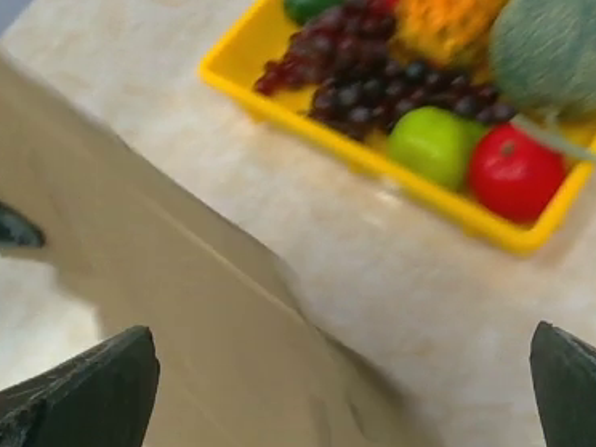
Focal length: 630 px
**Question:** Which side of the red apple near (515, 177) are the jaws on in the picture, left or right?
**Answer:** Left.

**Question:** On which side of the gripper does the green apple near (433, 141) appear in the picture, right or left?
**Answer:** Right.

